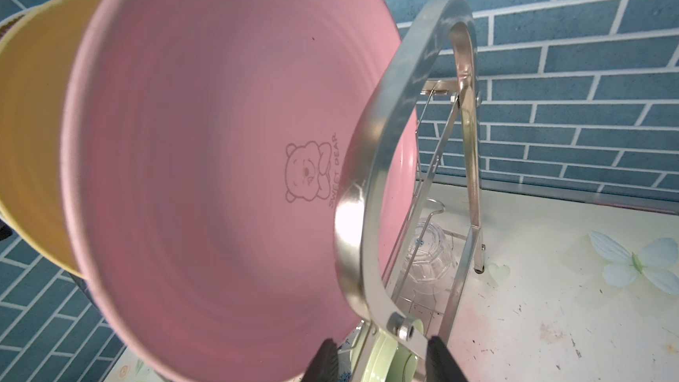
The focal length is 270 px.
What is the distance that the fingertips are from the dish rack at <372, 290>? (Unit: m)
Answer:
0.019 m
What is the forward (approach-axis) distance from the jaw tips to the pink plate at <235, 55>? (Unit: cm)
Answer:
5.6 cm
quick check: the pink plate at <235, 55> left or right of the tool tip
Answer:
left
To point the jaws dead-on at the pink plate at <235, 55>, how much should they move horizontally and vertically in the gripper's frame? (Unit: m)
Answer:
0.054 m to the left, 0.088 m up
